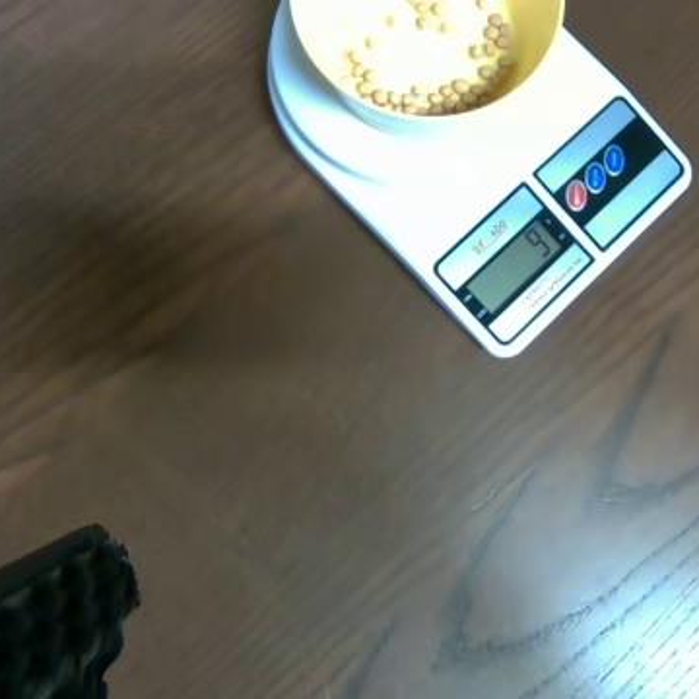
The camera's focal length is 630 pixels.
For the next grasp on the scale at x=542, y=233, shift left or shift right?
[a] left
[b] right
[b] right
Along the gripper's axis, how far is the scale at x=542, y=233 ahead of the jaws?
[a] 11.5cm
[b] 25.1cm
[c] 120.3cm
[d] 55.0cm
[b] 25.1cm
